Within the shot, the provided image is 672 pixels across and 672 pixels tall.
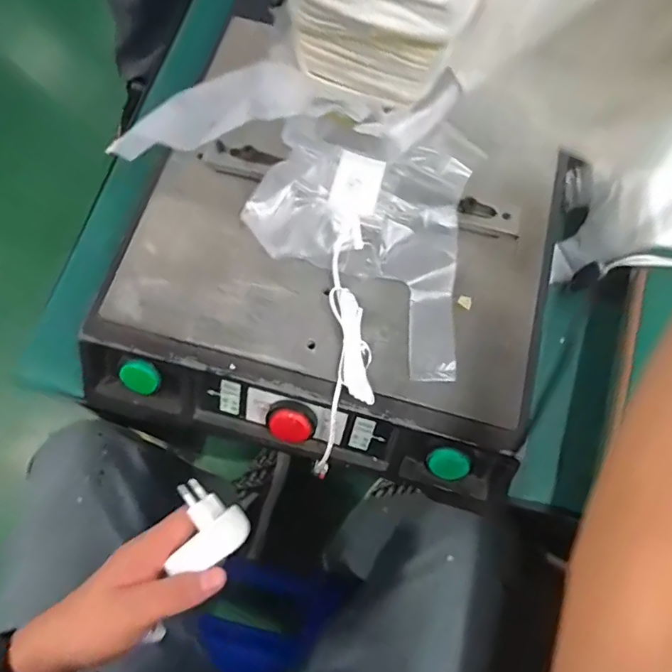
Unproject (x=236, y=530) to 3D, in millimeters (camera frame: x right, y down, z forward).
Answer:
(-76, 149, 392)

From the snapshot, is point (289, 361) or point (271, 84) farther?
point (289, 361)

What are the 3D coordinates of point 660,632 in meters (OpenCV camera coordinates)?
(0.132, 0.120, 0.207)

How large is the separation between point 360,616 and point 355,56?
1.827 feet

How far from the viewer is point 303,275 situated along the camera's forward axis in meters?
0.435

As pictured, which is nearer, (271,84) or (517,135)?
(271,84)

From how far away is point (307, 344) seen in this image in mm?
428

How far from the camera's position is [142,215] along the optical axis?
45.2 centimetres

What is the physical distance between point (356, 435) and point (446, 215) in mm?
203

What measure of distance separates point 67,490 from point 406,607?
403 mm

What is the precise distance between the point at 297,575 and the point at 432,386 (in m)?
0.729

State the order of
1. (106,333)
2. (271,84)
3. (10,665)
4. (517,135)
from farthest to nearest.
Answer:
(517,135) > (106,333) > (10,665) > (271,84)

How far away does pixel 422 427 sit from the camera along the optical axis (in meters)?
0.417

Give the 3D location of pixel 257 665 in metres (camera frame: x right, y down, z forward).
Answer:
(-0.088, 0.369, 0.573)

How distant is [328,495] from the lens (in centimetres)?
105.2

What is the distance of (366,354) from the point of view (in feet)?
1.365

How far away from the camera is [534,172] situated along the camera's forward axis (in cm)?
51.7

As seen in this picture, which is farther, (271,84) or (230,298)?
(230,298)

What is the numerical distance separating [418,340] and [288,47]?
23.6cm

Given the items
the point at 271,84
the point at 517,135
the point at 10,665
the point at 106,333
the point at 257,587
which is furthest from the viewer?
the point at 257,587

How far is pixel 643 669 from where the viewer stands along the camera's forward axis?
20.1 cm

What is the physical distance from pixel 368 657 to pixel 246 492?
0.504 metres

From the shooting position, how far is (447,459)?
17.10 inches
